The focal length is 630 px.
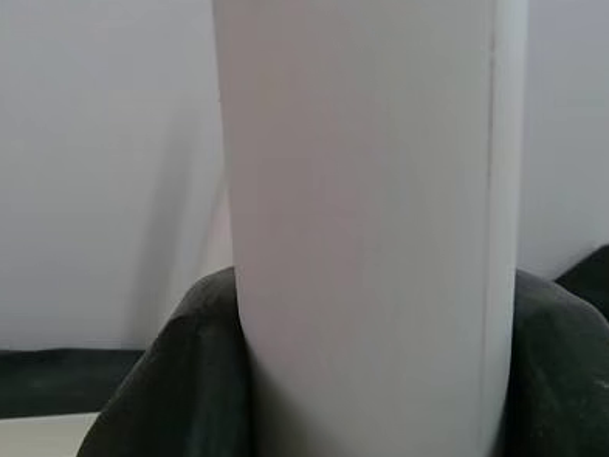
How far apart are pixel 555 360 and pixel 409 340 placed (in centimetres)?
1.5

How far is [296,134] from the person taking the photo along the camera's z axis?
61 millimetres

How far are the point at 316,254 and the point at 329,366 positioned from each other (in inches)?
0.45

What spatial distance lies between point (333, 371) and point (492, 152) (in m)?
0.03

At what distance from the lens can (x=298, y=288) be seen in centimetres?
6.3

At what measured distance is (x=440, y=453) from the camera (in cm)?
6.4

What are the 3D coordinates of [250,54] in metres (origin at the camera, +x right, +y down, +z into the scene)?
(-0.005, -0.017, 0.064)

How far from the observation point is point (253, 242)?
0.217 feet

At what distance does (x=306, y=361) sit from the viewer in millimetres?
64

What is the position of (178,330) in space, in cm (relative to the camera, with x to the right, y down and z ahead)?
(-1.4, 1.1, 6.9)

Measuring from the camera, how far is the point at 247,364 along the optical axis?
7.0 centimetres

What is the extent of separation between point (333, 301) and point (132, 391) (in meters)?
0.02

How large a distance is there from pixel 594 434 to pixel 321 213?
32 mm

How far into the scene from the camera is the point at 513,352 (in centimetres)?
6.7

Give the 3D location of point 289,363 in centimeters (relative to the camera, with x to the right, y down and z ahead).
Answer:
(-0.2, 1.4, 6.6)

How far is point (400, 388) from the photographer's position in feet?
0.20

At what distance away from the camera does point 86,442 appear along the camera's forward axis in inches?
2.39

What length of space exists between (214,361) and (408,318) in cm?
2.1
